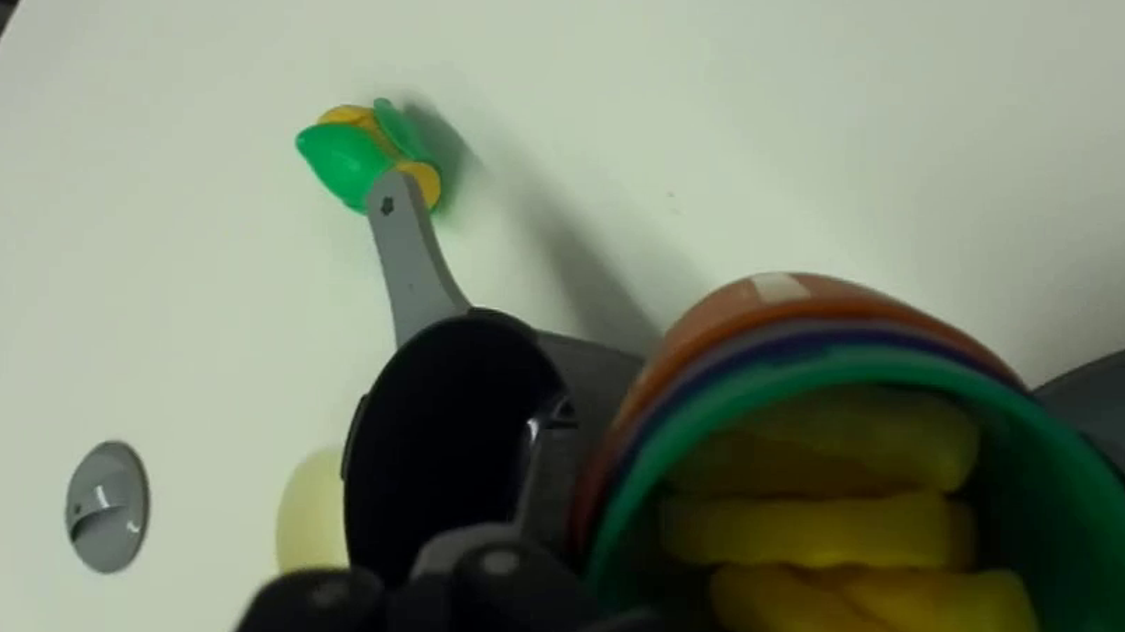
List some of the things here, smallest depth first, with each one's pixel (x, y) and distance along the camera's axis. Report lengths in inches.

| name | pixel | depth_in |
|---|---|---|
| pale yellow object | [915, 529] | 6.4 |
| pale yellow object | [850, 441] | 6.5 |
| green and yellow toy | [349, 147] | 17.1 |
| pale yellow object | [309, 522] | 18.4 |

